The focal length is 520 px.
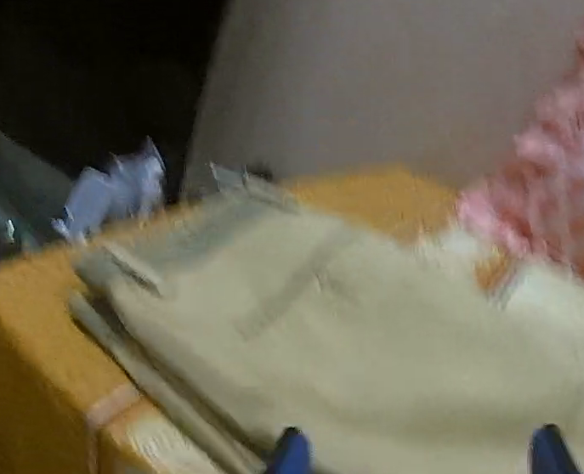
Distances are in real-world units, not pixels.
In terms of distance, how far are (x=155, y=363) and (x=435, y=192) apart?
1.612ft

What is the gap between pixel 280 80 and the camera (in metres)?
0.872

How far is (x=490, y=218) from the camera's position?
0.570 meters

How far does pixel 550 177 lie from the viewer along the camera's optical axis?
1.749 feet

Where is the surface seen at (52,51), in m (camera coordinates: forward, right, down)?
(0.993, -0.533, -0.405)

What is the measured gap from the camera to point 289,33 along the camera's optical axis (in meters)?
0.847

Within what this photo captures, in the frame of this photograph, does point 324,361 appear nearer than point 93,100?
Yes

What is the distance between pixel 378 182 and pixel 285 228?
0.975ft

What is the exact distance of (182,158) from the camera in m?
0.783

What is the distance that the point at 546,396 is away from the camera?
241 millimetres

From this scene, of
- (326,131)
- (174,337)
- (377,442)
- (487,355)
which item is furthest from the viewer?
(326,131)

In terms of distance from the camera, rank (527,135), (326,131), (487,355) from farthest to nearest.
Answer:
1. (326,131)
2. (527,135)
3. (487,355)

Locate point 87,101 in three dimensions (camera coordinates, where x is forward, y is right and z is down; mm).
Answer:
(917, -395, -261)

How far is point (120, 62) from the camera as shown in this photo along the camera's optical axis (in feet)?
2.784

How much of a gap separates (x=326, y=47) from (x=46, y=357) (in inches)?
27.86

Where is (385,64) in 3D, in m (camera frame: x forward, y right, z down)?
(0.757, 0.130, -0.266)

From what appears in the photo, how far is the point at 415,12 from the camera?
0.717 metres

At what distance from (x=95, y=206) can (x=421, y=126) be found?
471mm

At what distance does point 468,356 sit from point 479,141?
50.7 cm

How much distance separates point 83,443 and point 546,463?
19.1 centimetres

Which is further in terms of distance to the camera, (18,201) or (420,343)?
(18,201)

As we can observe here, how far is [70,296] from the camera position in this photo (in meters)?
0.264
